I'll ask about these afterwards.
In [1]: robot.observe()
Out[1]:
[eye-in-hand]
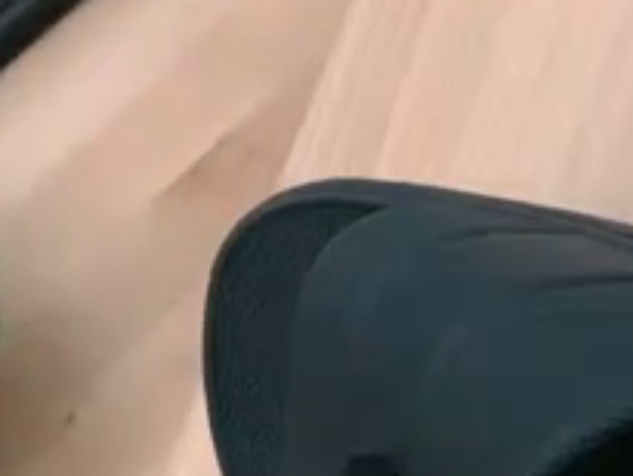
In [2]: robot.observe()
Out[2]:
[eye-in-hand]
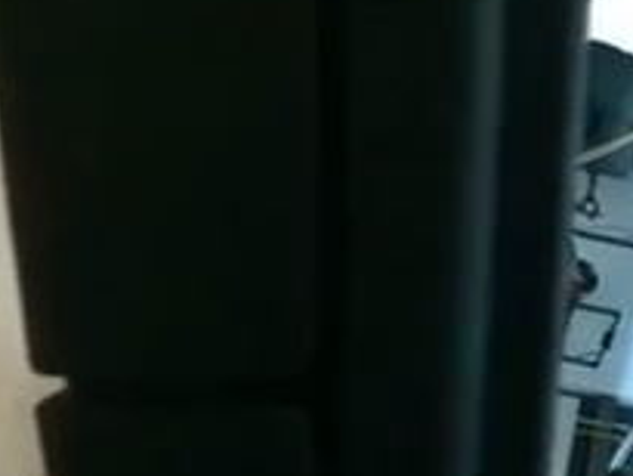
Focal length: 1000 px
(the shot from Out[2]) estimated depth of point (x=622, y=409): 183.6 in
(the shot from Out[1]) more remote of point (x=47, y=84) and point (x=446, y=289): Point (x=47, y=84)
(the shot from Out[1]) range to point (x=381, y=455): 4.2 in
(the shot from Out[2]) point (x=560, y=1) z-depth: 2.0 in
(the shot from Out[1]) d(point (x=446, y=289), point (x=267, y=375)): 1.9 in
